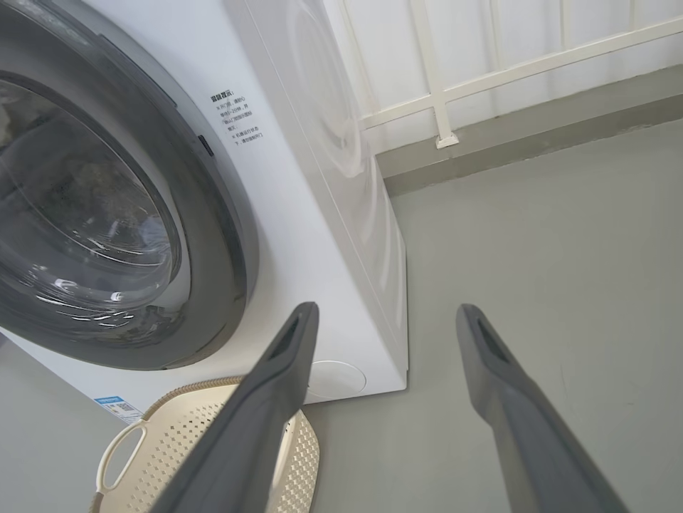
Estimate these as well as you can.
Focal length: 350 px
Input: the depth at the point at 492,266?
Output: about 68.8 centimeters
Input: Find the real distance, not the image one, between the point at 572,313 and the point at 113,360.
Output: about 69.1 centimeters
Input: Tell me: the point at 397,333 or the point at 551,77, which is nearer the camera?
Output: the point at 397,333
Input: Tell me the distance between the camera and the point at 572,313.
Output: about 52.7 centimeters
